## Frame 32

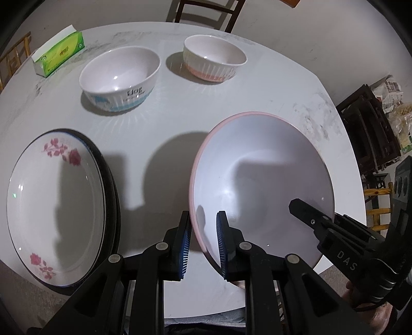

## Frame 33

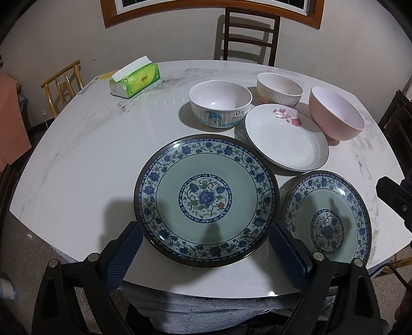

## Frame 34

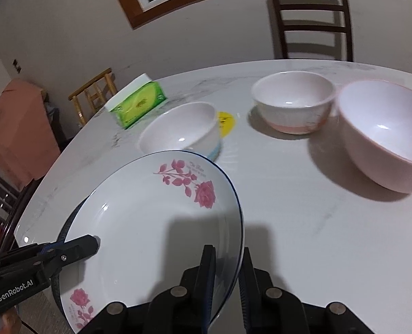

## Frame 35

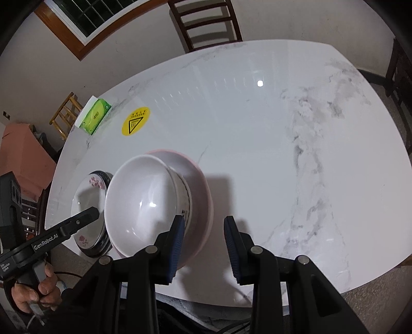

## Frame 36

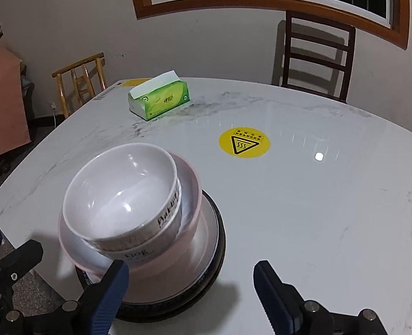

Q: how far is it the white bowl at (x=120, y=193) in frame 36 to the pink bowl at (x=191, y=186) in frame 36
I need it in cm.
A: about 8.6 centimeters
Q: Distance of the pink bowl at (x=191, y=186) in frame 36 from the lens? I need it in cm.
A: about 20.2 centimeters
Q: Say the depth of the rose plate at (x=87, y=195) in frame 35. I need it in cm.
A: about 31.6 centimeters
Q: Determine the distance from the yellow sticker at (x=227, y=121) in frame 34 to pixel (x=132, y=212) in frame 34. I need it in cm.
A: about 22.7 centimeters
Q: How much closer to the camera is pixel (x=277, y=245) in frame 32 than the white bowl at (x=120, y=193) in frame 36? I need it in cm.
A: 7.7 centimeters
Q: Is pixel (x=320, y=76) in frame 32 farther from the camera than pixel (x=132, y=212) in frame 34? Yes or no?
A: yes
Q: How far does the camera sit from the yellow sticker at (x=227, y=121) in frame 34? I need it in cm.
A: about 34.8 centimeters
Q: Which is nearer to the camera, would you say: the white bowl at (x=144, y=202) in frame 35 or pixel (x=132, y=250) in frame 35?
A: pixel (x=132, y=250) in frame 35
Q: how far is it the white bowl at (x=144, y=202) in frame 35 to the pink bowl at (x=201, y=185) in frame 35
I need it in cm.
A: about 9.4 centimeters
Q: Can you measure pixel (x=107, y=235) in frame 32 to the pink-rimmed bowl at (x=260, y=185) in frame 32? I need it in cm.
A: about 17.6 centimeters
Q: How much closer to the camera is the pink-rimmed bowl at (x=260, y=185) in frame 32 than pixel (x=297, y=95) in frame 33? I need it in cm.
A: 9.7 centimeters
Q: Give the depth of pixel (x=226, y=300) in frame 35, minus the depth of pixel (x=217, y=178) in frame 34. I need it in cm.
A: 2.6 centimeters
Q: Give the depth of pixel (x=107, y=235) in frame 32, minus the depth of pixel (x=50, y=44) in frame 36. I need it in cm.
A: -117.2 centimeters
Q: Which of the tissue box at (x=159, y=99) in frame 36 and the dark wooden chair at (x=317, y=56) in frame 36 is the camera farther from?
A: the dark wooden chair
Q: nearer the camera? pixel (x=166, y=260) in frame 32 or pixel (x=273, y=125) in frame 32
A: pixel (x=166, y=260) in frame 32
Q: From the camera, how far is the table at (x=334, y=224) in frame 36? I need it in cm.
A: about 26.2 centimeters
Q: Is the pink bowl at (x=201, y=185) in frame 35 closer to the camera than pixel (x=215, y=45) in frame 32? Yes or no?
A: yes
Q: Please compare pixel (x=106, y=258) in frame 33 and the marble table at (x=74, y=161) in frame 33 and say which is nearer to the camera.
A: pixel (x=106, y=258) in frame 33
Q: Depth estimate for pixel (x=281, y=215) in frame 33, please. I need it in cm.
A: about 18.7 centimeters
